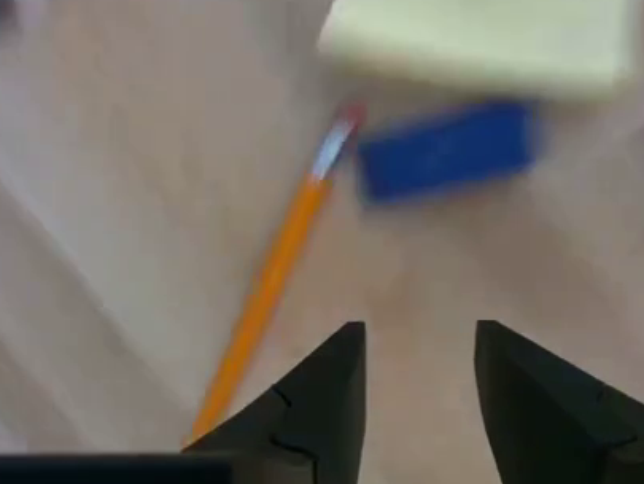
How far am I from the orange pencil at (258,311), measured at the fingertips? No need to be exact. 0.07 m from the fingertips.
